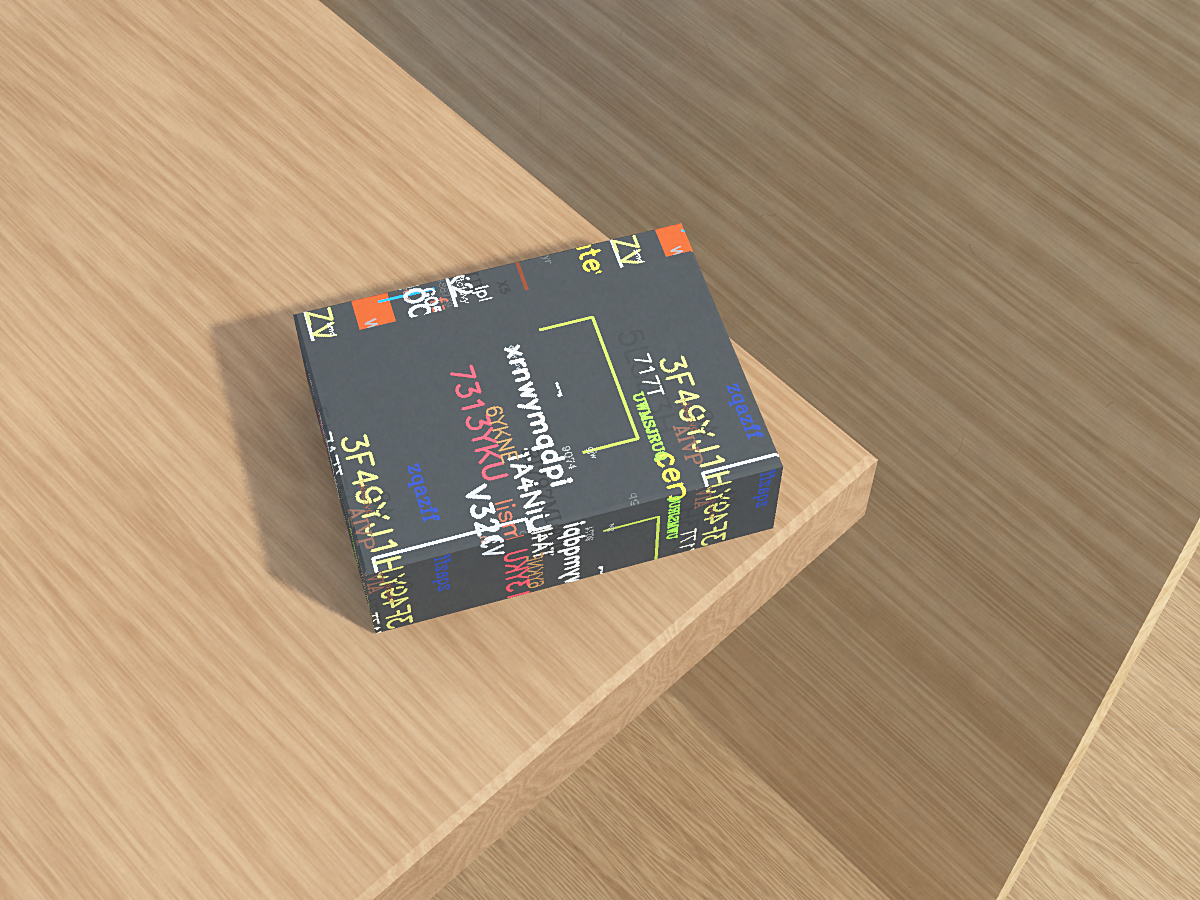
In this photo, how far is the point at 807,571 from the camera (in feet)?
3.72

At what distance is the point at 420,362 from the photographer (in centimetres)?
43.5

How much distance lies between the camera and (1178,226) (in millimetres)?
714

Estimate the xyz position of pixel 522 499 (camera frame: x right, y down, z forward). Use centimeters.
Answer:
(-1.7, 1.1, 41.6)

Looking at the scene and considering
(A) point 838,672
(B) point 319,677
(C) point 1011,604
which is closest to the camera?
(B) point 319,677

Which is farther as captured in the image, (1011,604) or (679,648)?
(1011,604)

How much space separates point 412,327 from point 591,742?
0.10 m

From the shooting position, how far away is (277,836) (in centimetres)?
40.4

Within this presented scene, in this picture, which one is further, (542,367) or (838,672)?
(838,672)

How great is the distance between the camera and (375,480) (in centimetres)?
41.8

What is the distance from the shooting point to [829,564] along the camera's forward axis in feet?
3.63

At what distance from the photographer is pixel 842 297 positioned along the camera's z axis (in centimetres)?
92.1

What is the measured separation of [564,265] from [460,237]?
0.05 meters

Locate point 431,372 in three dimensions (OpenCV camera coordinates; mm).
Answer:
(-38, -18, 434)

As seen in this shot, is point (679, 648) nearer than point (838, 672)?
Yes

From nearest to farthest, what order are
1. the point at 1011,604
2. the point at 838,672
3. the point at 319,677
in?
the point at 319,677 < the point at 1011,604 < the point at 838,672

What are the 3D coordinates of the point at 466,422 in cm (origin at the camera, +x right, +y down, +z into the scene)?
(-3.0, -0.6, 42.7)

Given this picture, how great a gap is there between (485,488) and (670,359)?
0.05m

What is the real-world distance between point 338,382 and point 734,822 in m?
1.01

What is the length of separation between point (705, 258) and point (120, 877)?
25.49 inches

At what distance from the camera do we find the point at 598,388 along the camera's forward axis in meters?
0.43

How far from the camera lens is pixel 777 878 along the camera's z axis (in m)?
1.36

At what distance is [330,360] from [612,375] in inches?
2.54
